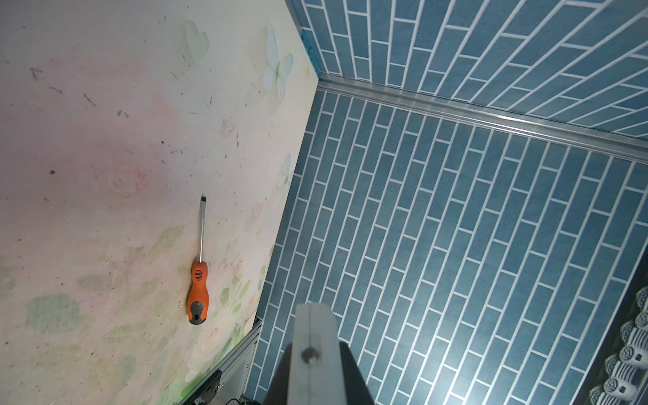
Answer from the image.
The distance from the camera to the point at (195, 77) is 26.4 cm.
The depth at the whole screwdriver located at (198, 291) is 36.1 cm.
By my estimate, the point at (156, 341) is 33.3 cm from the camera.
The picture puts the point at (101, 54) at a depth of 18.2 cm.
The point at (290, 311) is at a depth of 73.6 cm.
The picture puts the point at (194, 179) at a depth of 31.0 cm.
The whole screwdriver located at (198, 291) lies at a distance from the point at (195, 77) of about 28.1 cm.
